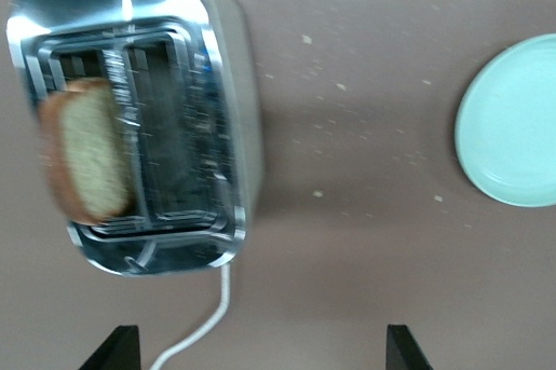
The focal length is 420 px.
how long is the slice actually, not in the image
[A] 25.1 centimetres [B] 10.5 centimetres [C] 16.3 centimetres
Answer: [B] 10.5 centimetres
how far the toaster at [134, 23] from the green plate at [544, 122]
[A] 10.9 centimetres [B] 5.4 centimetres [C] 45.5 centimetres [D] 22.3 centimetres
Answer: [C] 45.5 centimetres
Nearer to camera: the green plate, or the toaster?
[A] the green plate [B] the toaster
Answer: [B] the toaster
